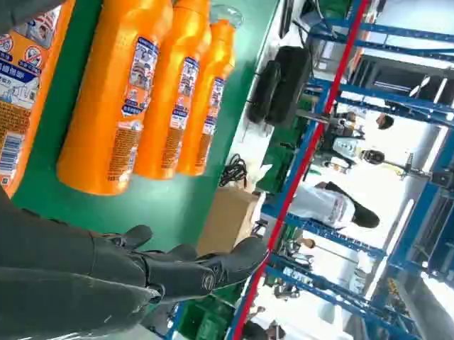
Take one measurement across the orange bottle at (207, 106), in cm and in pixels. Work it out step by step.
Real size ≈ 26.6 cm
Endpoints: (190, 175), (229, 21)
Apparent size = √((229 − 190)² + (175 − 21)²) = 159 px
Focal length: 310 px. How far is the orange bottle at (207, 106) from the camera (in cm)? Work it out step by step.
Depth = focal length × real size ÷ apparent size = 310 × 26.6 ÷ 159 = 51.9 cm
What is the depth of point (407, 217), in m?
4.668
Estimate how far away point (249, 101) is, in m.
0.892
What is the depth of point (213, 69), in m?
0.500
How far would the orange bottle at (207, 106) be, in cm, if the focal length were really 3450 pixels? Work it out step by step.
Depth = focal length × real size ÷ apparent size = 3450 × 26.6 ÷ 159 = 577.2 cm
